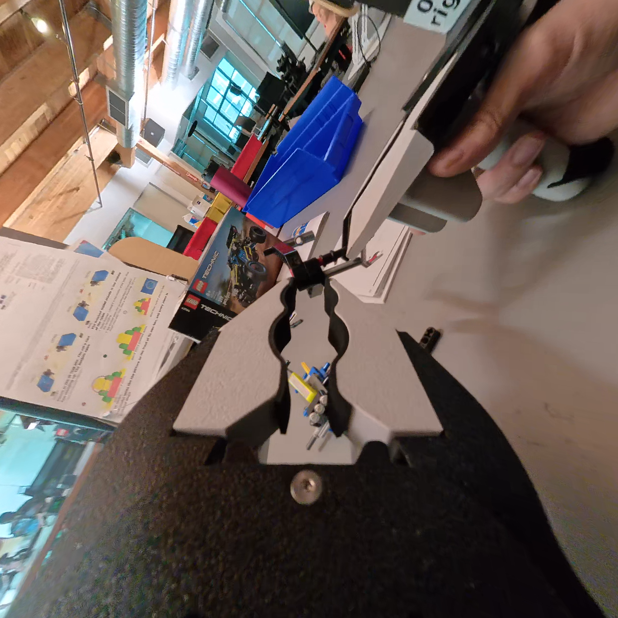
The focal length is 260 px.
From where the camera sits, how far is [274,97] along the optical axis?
337.4 centimetres

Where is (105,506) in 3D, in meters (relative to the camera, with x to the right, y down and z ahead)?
(-0.040, 0.038, 0.050)

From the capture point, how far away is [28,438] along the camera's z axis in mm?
4161

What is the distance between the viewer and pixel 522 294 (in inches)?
6.56

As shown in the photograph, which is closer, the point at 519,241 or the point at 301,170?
the point at 519,241

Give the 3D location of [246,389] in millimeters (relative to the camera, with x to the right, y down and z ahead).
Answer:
(-18, 23, 74)

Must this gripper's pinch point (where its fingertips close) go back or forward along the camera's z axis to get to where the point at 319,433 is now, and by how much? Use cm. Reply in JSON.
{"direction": "forward", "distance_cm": 6.3}

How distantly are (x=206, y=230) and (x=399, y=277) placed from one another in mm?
1889

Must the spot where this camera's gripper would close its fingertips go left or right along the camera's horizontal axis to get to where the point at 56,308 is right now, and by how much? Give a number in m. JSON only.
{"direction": "left", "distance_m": 0.480}

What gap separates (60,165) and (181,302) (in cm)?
650.3

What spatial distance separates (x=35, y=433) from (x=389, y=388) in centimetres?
636.4

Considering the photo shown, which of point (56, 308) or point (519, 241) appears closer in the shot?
point (519, 241)

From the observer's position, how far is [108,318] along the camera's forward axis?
499 millimetres

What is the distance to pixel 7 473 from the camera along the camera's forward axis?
3970 mm

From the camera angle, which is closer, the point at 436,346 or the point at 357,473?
the point at 357,473

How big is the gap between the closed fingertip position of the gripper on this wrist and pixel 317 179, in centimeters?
43.9

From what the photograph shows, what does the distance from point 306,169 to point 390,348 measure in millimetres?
500

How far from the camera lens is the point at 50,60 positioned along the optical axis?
3454 millimetres

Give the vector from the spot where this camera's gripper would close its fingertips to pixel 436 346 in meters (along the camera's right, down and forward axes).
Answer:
(0.097, 0.043, 0.044)

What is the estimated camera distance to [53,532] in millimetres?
1267

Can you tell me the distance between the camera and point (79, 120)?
4475 mm

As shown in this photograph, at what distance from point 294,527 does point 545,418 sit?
15.2 centimetres

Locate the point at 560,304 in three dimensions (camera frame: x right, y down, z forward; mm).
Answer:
(144, -3, 149)

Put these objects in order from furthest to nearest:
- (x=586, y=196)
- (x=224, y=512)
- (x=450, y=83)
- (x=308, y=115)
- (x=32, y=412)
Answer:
(x=308, y=115), (x=32, y=412), (x=586, y=196), (x=450, y=83), (x=224, y=512)

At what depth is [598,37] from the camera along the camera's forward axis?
4.36 inches

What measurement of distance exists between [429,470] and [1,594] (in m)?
2.50

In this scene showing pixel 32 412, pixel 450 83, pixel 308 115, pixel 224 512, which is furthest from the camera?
pixel 308 115
